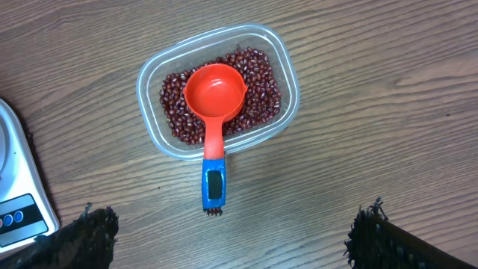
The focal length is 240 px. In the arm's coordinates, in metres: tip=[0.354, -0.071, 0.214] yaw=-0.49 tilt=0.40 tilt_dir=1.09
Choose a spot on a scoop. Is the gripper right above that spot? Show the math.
Scoop: at (214, 92)
Spot straight below the gripper: (238, 156)
Offset right in the image ≈ -0.027 m
Offset up in the image ≈ 0.078 m
Image right, in the arm's axes = (cos(yaw), sin(yaw)) = (cos(-0.49), sin(-0.49)) = (0.882, -0.471)
Image up, in the arm's axes = (-sin(yaw), cos(yaw)) = (0.471, 0.882)
Move = offset right × image right + offset up × image up = -0.027 × (0.882, -0.471) + 0.078 × (0.471, 0.882) = (0.013, 0.082) m
Goal = tip + move = (0.354, -0.071) + (0.013, 0.082) = (0.367, 0.011) m
Distance to move = √(0.013² + 0.082²) = 0.083 m
Lined up (within 0.02 m)? 0.083 ≥ 0.02, so no
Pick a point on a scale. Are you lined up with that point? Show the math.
Scale: at (28, 220)
Spot straight below the gripper: (238, 156)
Offset right in the image ≈ -0.269 m
Offset up in the image ≈ -0.084 m
Image right, in the arm's axes = (cos(yaw), sin(yaw)) = (cos(-0.49), sin(-0.49)) = (0.882, -0.471)
Image up, in the arm's axes = (-sin(yaw), cos(yaw)) = (0.471, 0.882)
Move = offset right × image right + offset up × image up = -0.269 × (0.882, -0.471) + (-0.084) × (0.471, 0.882) = (-0.277, 0.053) m
Goal = tip + move = (0.354, -0.071) + (-0.277, 0.053) = (0.077, -0.018) m
Distance to move = √((-0.277)² + 0.053²) = 0.282 m
Lined up (within 0.02 m)? 0.282 ≥ 0.02, so no
